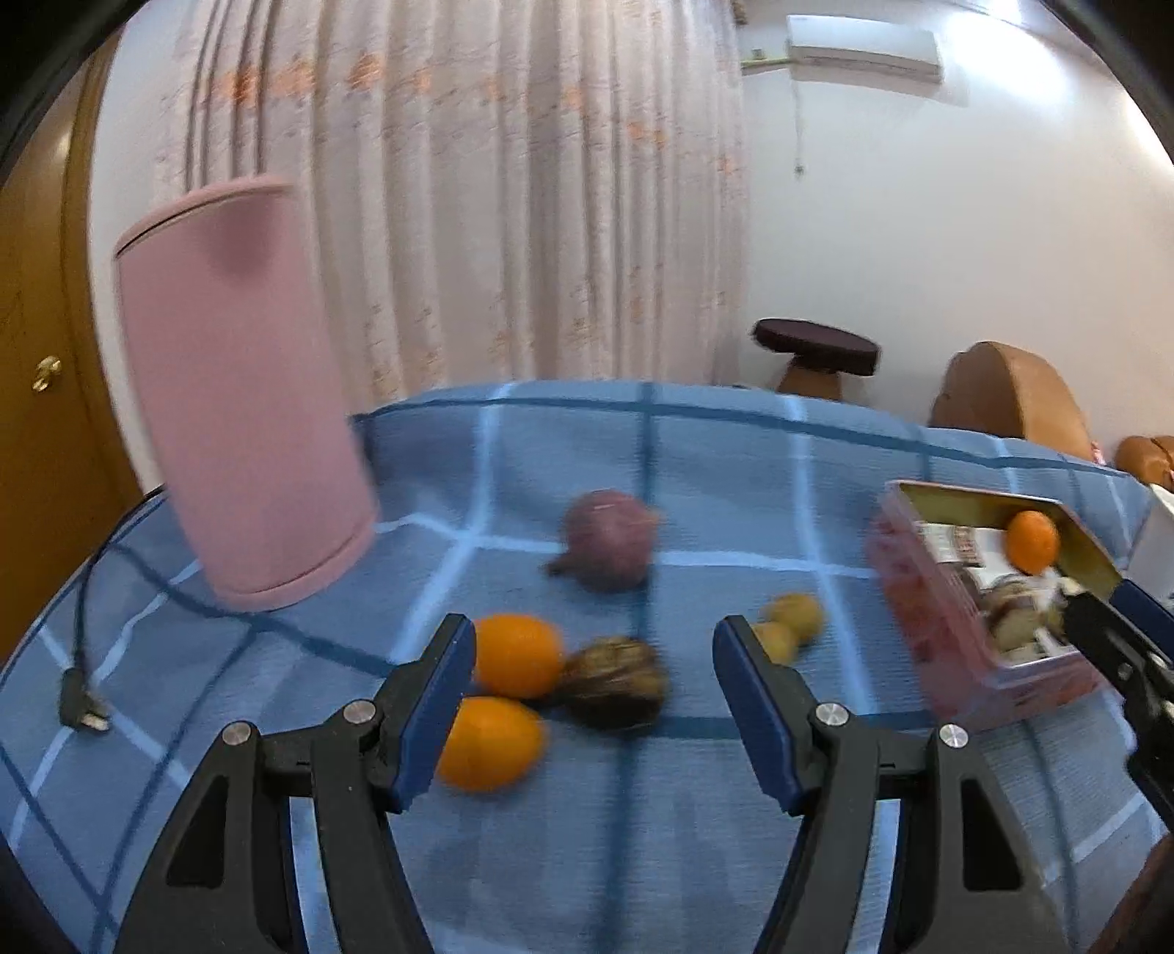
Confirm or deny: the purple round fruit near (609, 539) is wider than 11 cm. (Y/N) N
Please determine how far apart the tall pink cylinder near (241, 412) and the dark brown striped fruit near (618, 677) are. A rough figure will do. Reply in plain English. Straight-line distance, the tall pink cylinder to the dark brown striped fruit near (618, 677): 21 cm.
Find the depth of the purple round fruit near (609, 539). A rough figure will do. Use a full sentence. Seen from the camera, the purple round fruit near (609, 539) lies at a depth of 21 cm.
